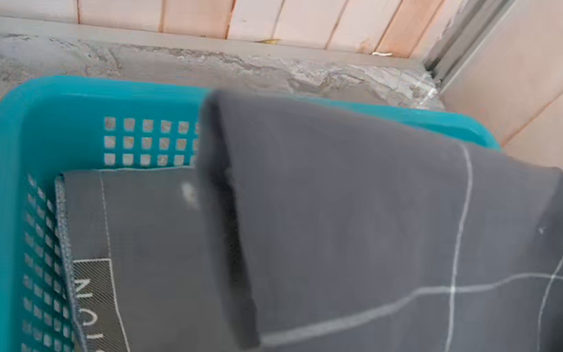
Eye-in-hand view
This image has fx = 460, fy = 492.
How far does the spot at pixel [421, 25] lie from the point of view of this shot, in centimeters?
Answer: 54.1 cm.
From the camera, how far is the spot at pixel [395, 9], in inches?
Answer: 20.3 in.
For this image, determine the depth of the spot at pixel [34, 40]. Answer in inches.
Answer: 16.3 in.
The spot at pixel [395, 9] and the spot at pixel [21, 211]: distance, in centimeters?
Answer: 41.8 cm.
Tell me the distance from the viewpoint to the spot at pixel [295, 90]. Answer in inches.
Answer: 18.4 in.
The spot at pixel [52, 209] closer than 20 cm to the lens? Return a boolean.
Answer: False
